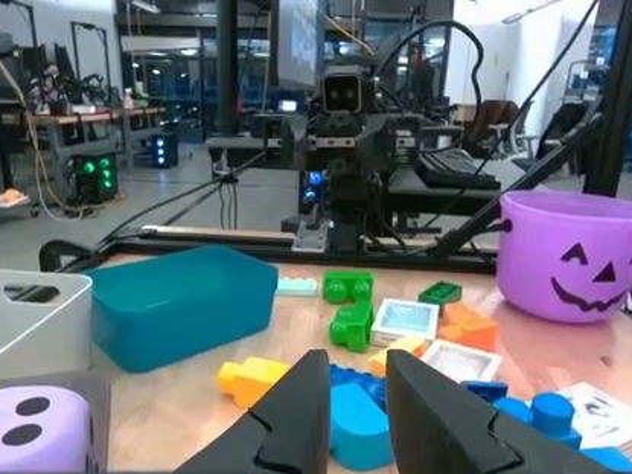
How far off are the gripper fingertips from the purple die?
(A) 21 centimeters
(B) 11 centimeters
A
